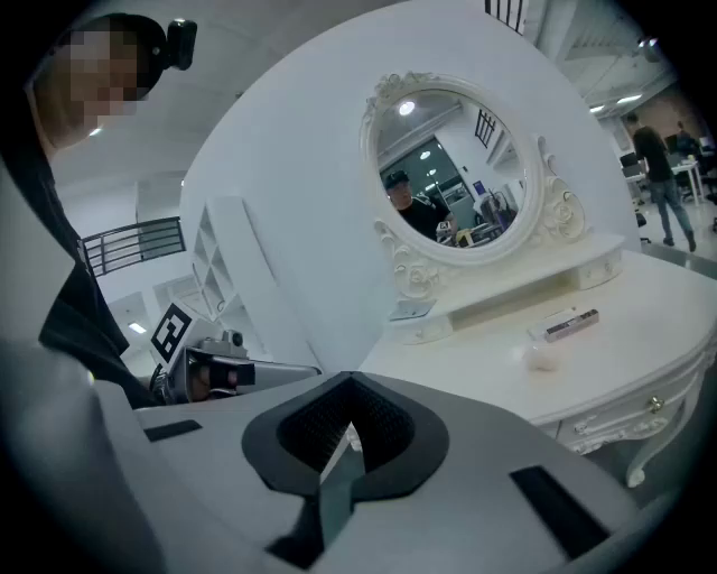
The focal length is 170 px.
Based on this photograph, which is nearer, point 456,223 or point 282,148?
point 456,223

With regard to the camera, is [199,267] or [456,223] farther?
[199,267]

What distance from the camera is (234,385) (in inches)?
4.21

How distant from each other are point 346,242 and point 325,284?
23.5cm

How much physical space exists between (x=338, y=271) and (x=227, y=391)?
67.0cm

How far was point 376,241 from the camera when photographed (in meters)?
0.63

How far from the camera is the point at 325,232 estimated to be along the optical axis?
73.3 cm

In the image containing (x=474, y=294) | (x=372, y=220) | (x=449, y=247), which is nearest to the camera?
(x=474, y=294)

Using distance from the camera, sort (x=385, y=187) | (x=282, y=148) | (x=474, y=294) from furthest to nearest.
(x=282, y=148)
(x=385, y=187)
(x=474, y=294)

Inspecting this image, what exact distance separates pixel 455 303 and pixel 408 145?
1.833ft

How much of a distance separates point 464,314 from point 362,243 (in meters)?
0.45

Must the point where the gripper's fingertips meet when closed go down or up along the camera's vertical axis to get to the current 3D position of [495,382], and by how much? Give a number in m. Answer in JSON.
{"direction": "down", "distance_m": 0.116}

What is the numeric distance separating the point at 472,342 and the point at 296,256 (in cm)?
84.2

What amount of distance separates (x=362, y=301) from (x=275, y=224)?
2.163 feet

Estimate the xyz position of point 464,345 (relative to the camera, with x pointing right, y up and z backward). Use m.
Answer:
(0.272, -0.147, -0.374)

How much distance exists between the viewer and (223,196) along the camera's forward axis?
2.786 ft

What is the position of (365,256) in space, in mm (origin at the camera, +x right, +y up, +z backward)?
(37, 127, -672)

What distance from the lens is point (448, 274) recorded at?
50.8 cm

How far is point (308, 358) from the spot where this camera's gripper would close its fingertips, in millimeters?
990

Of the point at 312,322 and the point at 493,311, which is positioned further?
the point at 312,322

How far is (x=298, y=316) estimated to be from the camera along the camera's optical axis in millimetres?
986

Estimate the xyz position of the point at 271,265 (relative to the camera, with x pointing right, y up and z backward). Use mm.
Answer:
(-527, 140, -983)

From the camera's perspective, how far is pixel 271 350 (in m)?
0.83

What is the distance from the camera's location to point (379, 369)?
0.47 m

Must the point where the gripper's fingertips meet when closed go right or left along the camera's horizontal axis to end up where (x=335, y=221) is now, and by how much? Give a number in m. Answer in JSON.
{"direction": "left", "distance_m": 0.083}

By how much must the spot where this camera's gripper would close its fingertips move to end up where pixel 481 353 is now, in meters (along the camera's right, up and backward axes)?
(0.286, -0.095, -0.209)

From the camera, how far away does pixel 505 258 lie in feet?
1.31
